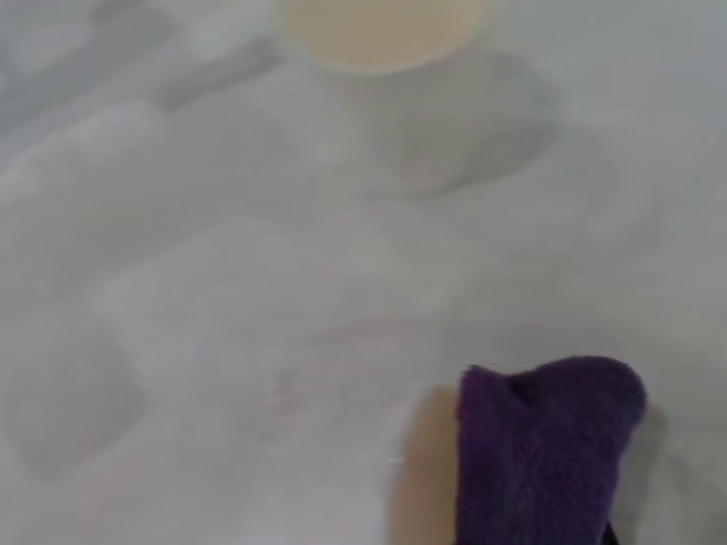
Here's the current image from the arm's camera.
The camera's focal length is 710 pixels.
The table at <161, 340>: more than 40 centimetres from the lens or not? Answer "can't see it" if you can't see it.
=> no
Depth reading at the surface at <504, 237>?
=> 25.6 centimetres
